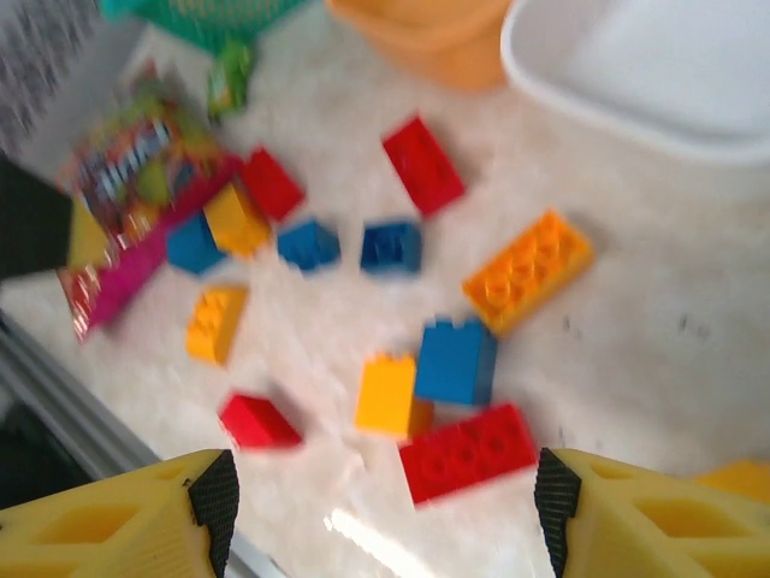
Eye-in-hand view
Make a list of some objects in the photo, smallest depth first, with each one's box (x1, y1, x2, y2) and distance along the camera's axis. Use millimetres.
- yellow toy brick: [694, 460, 770, 505], 190 mm
- red toy brick: [399, 403, 538, 506], 225 mm
- blue toy brick: [415, 318, 498, 406], 235 mm
- yellow toy brick: [462, 211, 594, 336], 244 mm
- yellow toy brick: [355, 355, 433, 438], 246 mm
- white plastic bin: [500, 0, 770, 201], 255 mm
- orange plastic bowl: [326, 0, 510, 90], 265 mm
- red toy brick: [219, 394, 302, 449], 283 mm
- blue toy brick: [361, 220, 422, 275], 287 mm
- red toy brick: [383, 116, 464, 219], 294 mm
- blue toy brick: [277, 219, 340, 272], 309 mm
- yellow toy brick: [186, 285, 248, 365], 344 mm
- yellow toy brick: [205, 182, 271, 258], 351 mm
- red toy brick: [241, 148, 303, 222], 362 mm
- blue toy brick: [166, 212, 226, 276], 369 mm
- colorful candy bag: [59, 67, 235, 340], 407 mm

